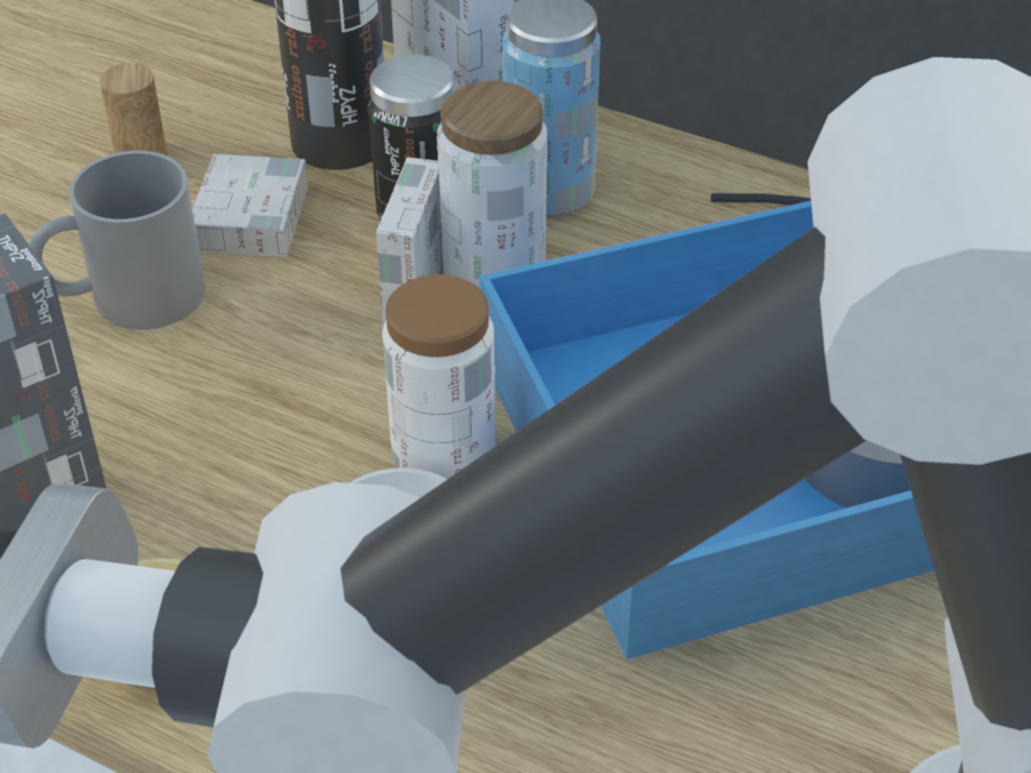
- Give me the range from the camera to the box @ (410, 228). In cm, please.
- 110.3 cm or so.
- Estimate the camera's range to point (657, 476). In cm, please.
- About 59.2 cm.
- please estimate depth for the cylinder @ (132, 109)
In cm, please.
- The cylinder @ (132, 109) sits about 124.2 cm away.
- Could you estimate how far point (173, 101) is from the camera, in cm?
- Looks like 134.9 cm.
- what is distance of the jar @ (564, 86) to the camera
In cm, please.
- 115.8 cm or so.
- From the camera, how far is point (125, 348), in cm?
- Approximately 114.2 cm.
- Checking: how far is point (527, 254) from my camera right now, in cm?
- Looks like 115.1 cm.
- Give the depth of point (833, 558) relative to the camera. In cm, please.
- Point (833, 558) sits about 95.8 cm away.
